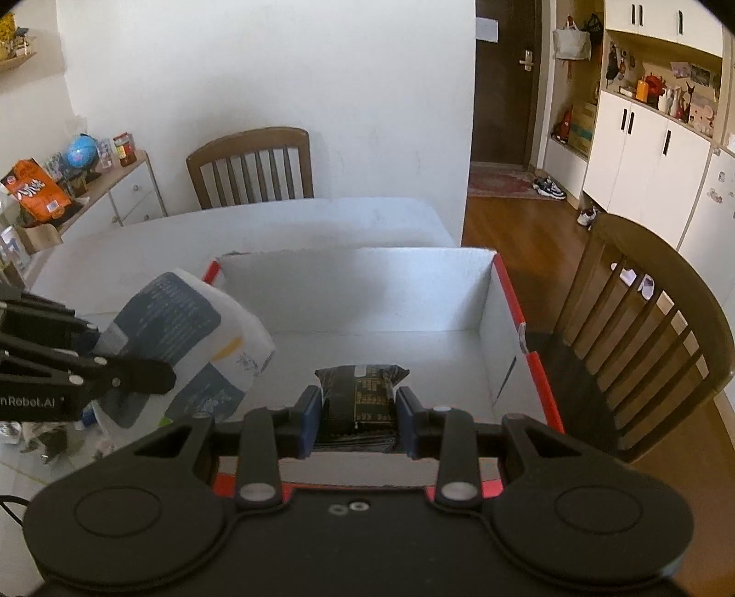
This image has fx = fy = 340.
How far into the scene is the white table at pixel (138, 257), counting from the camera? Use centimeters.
54.8 centimeters

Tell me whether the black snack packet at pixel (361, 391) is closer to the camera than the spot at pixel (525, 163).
yep

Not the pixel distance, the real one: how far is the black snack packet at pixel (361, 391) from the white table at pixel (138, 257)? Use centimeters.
60.3 centimeters

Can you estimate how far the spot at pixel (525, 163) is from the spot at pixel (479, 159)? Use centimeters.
46.7 centimeters

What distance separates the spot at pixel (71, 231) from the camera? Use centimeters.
72.2 centimeters

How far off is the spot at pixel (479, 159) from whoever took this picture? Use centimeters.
264.9 centimeters

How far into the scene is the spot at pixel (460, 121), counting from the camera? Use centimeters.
109.0 centimeters

